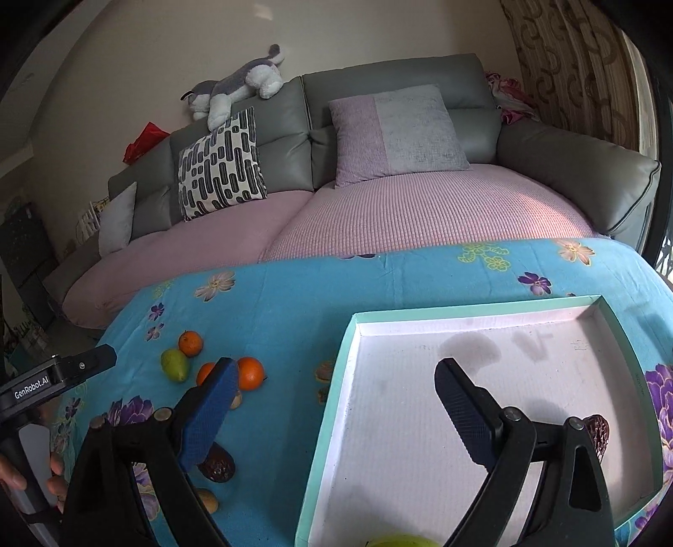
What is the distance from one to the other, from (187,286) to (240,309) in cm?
17.9

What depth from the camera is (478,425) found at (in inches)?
2.64

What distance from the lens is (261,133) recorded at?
0.904m

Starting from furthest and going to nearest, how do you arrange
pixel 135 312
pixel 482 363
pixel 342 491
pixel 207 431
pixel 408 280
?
pixel 135 312
pixel 408 280
pixel 482 363
pixel 342 491
pixel 207 431

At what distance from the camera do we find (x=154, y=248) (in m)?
0.757

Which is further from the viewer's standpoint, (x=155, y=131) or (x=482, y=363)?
(x=155, y=131)

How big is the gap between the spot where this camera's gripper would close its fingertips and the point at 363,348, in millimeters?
128

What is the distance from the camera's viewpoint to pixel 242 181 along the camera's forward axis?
32.04 inches

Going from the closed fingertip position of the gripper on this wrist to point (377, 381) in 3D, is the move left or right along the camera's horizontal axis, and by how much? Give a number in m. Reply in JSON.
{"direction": "right", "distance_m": 0.036}

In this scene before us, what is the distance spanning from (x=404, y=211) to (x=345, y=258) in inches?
7.10

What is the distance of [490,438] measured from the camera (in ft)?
0.193

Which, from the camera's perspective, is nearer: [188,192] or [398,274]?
[398,274]

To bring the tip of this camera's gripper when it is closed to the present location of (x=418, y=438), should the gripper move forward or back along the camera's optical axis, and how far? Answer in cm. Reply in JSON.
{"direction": "forward", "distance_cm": 3.9}

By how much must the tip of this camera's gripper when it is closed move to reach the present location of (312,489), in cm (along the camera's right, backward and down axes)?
(-1.6, -0.4, 9.6)

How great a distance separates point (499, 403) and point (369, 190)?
556 mm

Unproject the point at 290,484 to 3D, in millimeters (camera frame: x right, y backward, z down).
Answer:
(-36, -159, 154)

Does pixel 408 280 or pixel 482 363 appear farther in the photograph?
pixel 408 280

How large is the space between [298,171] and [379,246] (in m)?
0.657

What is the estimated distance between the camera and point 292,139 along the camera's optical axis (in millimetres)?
902

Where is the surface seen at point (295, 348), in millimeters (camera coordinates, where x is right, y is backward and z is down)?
(-44, -279, 66)

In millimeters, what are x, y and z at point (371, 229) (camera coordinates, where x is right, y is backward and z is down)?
(67, -466, -112)

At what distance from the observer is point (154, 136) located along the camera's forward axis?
1.047 m

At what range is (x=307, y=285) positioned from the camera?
362 mm

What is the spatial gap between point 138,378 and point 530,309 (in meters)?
0.502

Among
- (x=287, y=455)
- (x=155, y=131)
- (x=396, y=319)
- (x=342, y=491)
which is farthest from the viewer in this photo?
(x=155, y=131)

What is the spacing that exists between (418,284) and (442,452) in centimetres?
20.4

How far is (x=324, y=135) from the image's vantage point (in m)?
0.857
